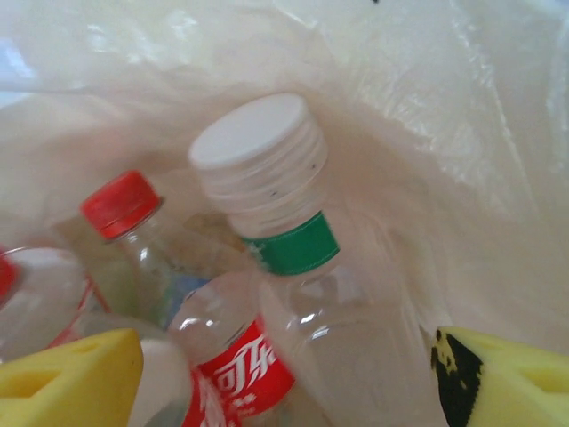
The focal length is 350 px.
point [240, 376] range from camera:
0.162 metres
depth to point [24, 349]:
0.123 metres
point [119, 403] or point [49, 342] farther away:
point [49, 342]
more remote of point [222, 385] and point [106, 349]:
point [222, 385]
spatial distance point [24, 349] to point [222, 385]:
0.081 metres
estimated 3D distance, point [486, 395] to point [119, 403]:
0.081 metres
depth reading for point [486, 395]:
0.070 metres
